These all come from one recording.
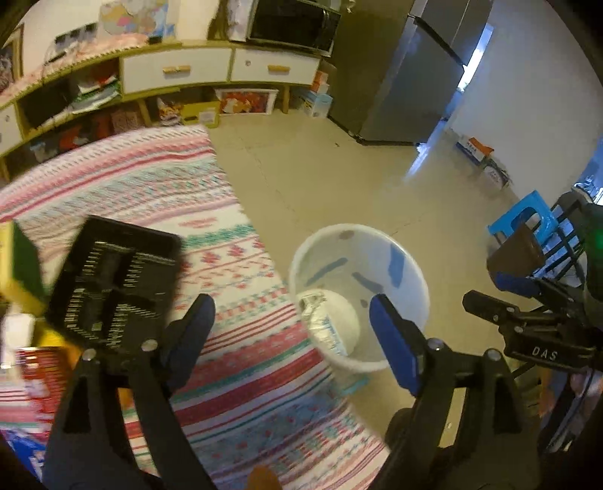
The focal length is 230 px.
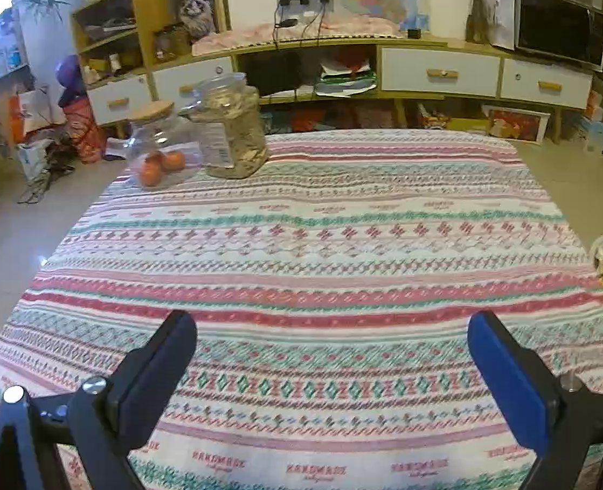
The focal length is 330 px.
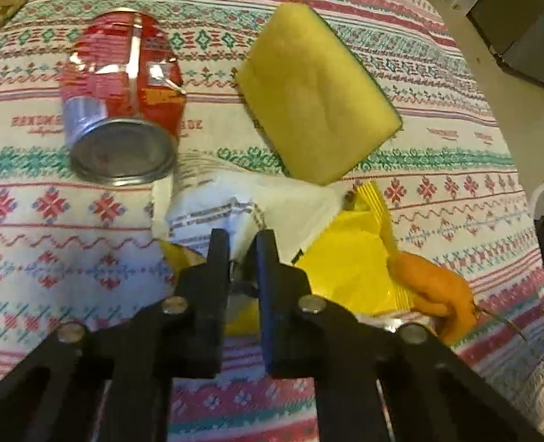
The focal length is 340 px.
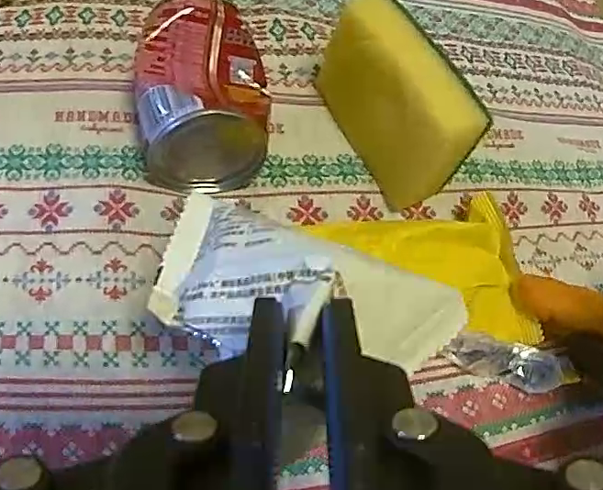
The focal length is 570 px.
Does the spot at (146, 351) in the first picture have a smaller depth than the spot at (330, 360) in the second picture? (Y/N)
Y.

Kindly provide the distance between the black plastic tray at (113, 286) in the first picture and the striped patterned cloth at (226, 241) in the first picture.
12.1 cm.

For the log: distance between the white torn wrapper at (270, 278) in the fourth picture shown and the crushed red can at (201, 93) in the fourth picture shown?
9.9 cm.

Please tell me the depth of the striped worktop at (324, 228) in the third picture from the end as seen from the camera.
38.9 cm.

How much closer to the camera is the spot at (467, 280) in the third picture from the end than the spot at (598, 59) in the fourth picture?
8.7 cm.

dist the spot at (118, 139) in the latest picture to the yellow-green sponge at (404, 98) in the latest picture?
12.6 cm.

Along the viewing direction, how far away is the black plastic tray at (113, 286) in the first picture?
14.1 cm.

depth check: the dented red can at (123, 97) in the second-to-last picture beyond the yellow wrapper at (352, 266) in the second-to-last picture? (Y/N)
N.

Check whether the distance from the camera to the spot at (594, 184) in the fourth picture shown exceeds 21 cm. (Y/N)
Y.

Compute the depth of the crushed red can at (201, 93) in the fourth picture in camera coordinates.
21.5 cm.

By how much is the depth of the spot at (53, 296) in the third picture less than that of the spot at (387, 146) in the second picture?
40.1 cm.

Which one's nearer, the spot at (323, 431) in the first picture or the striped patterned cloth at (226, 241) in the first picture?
The spot at (323, 431) in the first picture.

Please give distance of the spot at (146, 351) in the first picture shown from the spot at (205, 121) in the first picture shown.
104.7 cm.

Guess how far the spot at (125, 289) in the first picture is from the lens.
15.9 cm.

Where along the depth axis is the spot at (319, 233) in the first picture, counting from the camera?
28.0 cm.

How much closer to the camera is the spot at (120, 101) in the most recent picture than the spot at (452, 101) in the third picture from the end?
87.7 cm.

